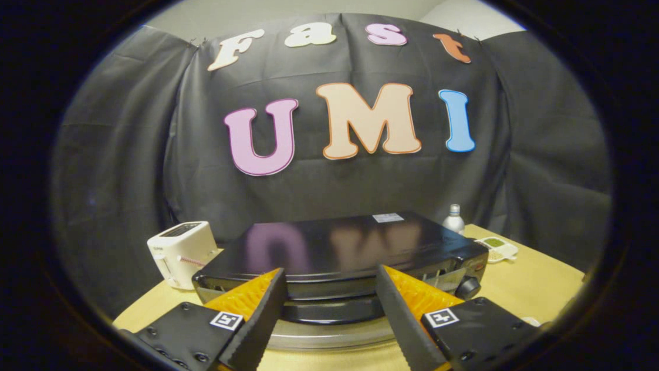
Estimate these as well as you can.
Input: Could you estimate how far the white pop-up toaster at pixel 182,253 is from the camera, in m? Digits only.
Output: 0.298
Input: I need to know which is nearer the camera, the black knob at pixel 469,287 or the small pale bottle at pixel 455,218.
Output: black knob
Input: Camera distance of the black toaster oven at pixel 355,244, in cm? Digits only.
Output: 22.3
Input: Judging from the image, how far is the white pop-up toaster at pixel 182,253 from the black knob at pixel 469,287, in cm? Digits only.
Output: 50.4
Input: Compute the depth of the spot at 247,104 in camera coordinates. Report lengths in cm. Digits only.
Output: 59.9
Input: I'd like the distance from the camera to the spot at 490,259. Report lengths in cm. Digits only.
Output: 33.4
